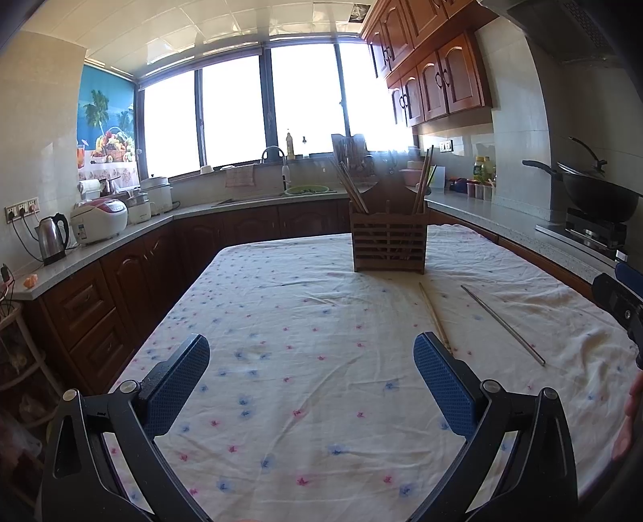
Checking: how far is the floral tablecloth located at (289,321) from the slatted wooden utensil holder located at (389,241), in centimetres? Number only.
24.0
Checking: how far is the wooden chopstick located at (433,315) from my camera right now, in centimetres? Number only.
31.3
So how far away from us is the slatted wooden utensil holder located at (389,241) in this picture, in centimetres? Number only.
44.9
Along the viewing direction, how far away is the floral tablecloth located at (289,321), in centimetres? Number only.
34.4
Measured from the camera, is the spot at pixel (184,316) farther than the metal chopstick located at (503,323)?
Yes
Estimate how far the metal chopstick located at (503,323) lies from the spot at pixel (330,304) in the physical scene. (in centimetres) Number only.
26.8
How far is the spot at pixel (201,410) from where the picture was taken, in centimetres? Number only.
19.7
